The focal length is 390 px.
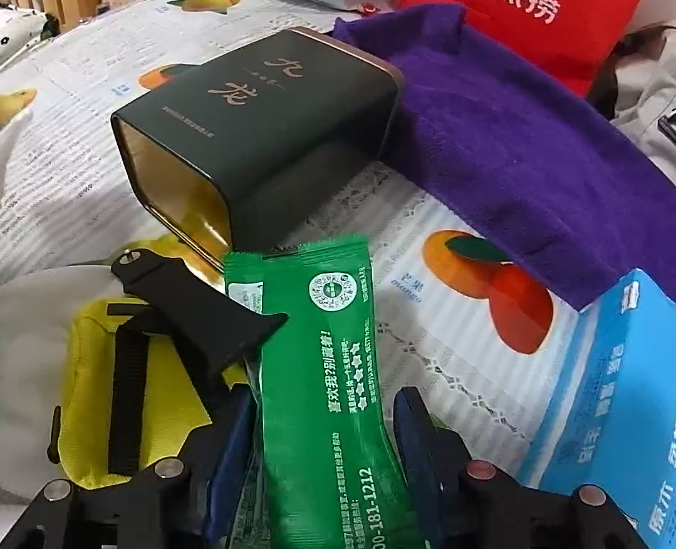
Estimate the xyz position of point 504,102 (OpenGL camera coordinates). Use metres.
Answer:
(0.148, 0.155, -0.297)

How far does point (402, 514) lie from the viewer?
0.087m

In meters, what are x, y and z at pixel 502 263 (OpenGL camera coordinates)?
(0.093, 0.007, -0.205)

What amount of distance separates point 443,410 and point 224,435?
4.11 inches

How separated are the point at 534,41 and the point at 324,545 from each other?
424mm

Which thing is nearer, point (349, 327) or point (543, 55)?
point (349, 327)

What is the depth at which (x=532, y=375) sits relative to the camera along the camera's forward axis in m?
0.173

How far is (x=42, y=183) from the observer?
0.180m

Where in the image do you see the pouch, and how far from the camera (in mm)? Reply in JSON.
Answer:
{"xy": [155, 373], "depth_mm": 119}

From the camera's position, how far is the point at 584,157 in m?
0.284

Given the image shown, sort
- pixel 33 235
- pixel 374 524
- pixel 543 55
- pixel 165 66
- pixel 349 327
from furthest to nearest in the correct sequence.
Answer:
pixel 543 55 → pixel 165 66 → pixel 33 235 → pixel 349 327 → pixel 374 524

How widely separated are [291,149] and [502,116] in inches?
9.04

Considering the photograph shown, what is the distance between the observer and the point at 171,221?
0.562ft

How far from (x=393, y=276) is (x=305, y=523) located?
0.411ft

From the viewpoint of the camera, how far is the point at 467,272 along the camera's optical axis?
19.7cm

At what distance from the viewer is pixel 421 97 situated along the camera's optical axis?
0.266 meters

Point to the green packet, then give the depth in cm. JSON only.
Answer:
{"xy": [318, 404], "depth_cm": 10.7}

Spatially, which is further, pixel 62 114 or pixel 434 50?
pixel 434 50

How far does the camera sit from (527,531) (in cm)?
5.4
